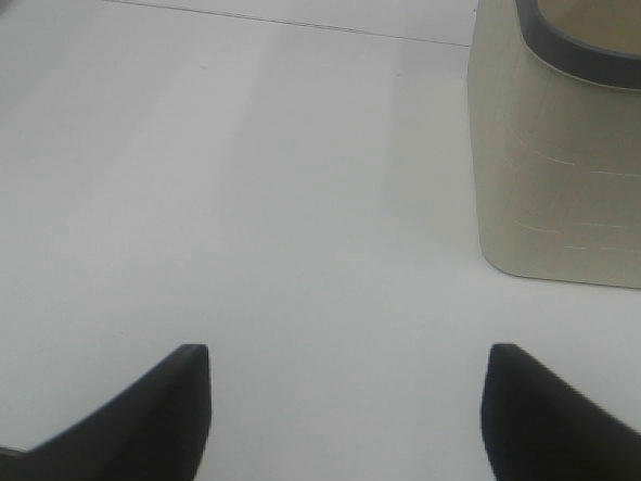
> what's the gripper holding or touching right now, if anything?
Nothing, it's empty.
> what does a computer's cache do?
It keeps frequently used data close at hand so it can be accessed faster.
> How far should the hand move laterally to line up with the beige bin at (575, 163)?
Right by 6.1 in
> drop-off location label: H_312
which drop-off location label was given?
H_312
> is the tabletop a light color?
Yes, it's white.
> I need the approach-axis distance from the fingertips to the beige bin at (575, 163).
About 9.7 in
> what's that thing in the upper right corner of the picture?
It's a beige bin with a dark rim, partly cut off by the frame.
